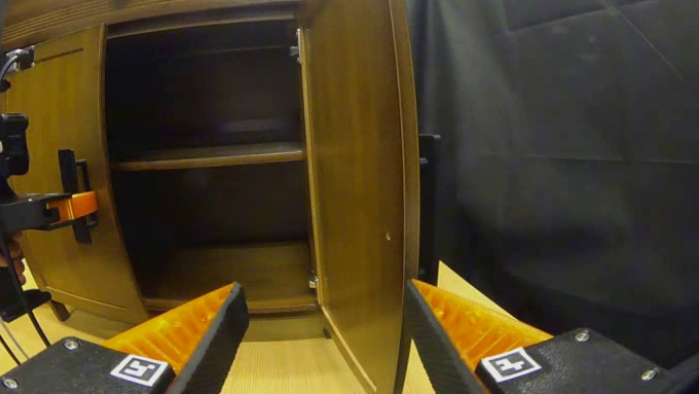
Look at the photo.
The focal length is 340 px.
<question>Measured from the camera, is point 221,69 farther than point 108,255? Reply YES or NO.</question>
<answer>YES.</answer>
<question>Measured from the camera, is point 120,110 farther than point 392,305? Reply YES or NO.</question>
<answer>YES.</answer>
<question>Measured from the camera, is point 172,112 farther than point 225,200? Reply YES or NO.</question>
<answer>NO.</answer>
